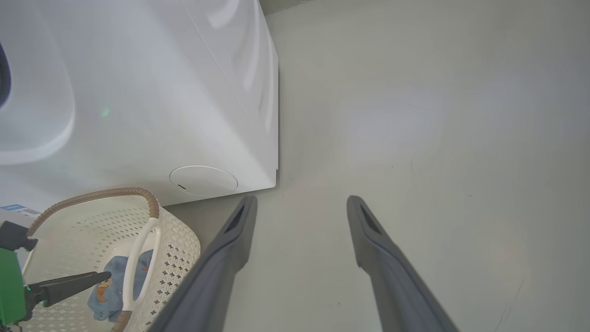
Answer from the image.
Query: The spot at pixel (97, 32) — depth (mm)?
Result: ~170mm
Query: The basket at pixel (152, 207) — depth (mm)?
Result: ~298mm
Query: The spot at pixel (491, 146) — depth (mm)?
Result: ~360mm
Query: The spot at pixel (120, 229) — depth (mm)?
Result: ~430mm
